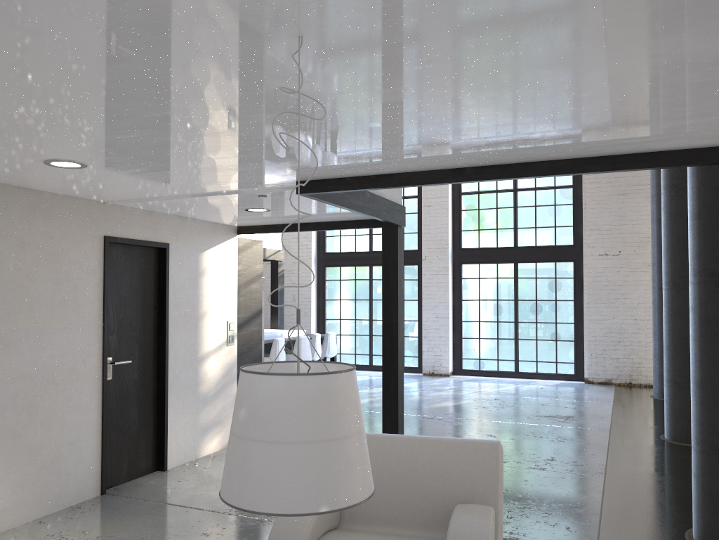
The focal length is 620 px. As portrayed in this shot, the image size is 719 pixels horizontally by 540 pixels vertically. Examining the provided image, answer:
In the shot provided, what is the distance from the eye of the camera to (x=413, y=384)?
10953mm

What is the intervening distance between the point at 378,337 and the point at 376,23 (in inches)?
453

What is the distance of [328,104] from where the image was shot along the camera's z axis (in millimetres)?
2428

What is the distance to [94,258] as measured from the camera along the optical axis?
189 inches

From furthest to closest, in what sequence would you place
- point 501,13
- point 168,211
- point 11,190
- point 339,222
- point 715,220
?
1. point 339,222
2. point 168,211
3. point 11,190
4. point 715,220
5. point 501,13

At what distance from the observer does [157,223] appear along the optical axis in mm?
5465

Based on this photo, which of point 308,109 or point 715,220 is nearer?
point 308,109

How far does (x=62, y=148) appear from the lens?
3150 millimetres

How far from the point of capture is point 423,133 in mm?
2853

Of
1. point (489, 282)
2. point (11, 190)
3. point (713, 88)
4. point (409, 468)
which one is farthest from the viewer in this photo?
point (489, 282)

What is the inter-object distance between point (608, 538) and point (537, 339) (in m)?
8.06

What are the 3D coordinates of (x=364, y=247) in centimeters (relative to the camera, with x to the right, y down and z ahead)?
(10, -69, 1325)

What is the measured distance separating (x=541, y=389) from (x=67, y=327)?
797 cm

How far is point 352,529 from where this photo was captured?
3.16 metres

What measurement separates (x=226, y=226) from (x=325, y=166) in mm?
3052

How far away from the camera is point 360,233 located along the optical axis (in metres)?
13.3

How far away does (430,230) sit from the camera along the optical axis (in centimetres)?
1234

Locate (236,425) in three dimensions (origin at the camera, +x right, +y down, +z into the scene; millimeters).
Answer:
(-330, 391, 1668)

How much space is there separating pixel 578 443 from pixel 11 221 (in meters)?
5.63

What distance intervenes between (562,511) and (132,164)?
3707mm

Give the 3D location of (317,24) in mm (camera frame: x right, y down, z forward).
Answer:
(-117, -703, 1720)

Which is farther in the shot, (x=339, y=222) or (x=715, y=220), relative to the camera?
(x=339, y=222)
